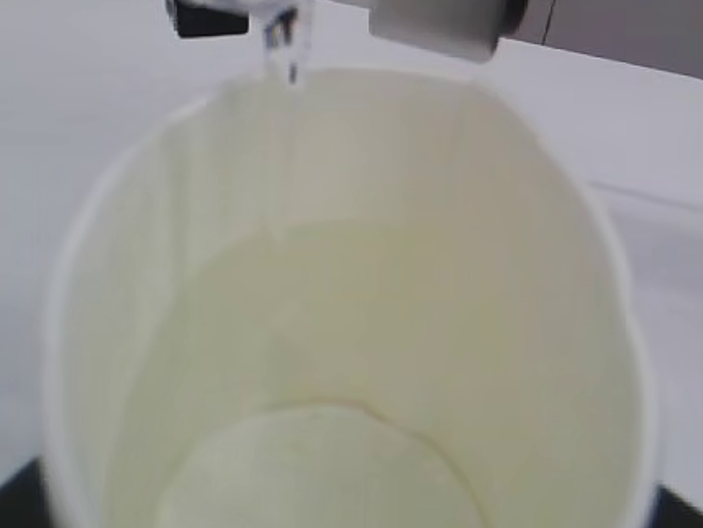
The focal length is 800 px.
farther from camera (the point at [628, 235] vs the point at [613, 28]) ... The point at [613, 28].
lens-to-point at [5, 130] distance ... 40.1cm.
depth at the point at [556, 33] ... 205.1cm.
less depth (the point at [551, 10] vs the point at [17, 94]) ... The point at [17, 94].
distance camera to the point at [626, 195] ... 42.1cm.
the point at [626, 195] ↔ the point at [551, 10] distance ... 175.2cm.
